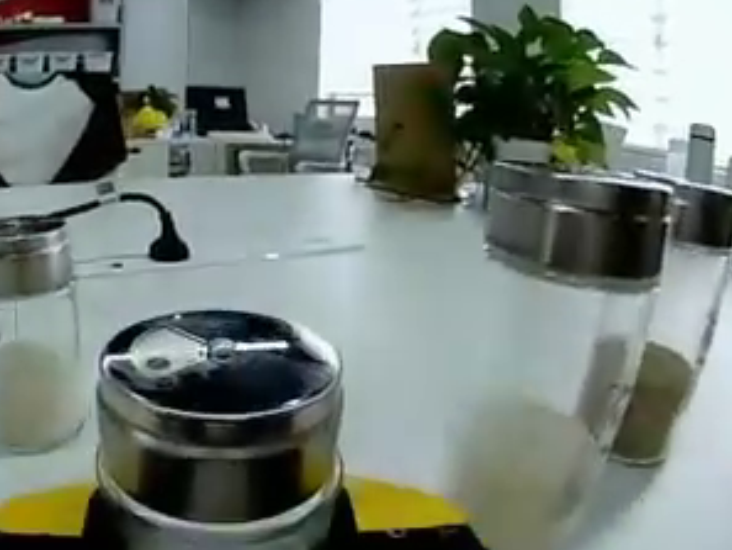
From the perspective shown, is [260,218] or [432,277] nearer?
[432,277]

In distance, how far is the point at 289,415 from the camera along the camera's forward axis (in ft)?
0.242

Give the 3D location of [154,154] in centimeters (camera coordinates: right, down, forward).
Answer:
(-108.5, -63.6, 248.3)

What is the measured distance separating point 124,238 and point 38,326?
1.213 feet

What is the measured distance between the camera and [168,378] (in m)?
0.074

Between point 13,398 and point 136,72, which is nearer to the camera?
point 13,398

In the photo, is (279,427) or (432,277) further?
(432,277)

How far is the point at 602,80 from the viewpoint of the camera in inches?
29.05

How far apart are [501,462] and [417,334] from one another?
200mm

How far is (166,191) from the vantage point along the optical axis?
80.2cm

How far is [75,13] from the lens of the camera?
3833mm

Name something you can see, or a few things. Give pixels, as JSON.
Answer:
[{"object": "small glass seasoning bottle", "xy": [218, 496]}]

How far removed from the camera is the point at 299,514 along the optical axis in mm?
79

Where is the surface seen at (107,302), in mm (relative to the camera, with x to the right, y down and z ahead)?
(-176, 20, 323)

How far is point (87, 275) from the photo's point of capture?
36.8 centimetres

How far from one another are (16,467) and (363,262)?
1.217 feet

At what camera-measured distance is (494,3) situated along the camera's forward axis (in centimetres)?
257.6

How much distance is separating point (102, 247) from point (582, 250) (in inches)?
17.79
